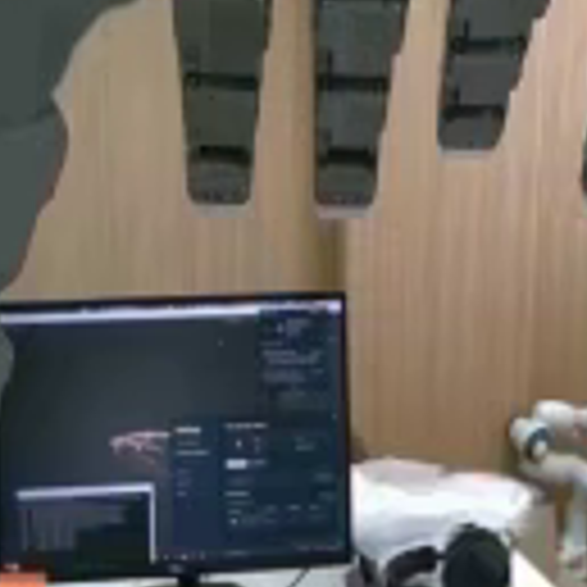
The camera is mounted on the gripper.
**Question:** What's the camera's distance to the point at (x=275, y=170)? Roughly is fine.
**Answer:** around 265 cm

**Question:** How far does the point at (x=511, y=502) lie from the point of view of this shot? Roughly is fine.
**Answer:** around 113 cm

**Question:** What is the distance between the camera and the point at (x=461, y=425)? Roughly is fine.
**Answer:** around 265 cm

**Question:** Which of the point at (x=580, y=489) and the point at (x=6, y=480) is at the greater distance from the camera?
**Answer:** the point at (x=580, y=489)

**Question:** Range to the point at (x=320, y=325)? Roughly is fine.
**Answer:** around 98 cm

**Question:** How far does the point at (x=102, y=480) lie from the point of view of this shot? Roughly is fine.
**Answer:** around 95 cm

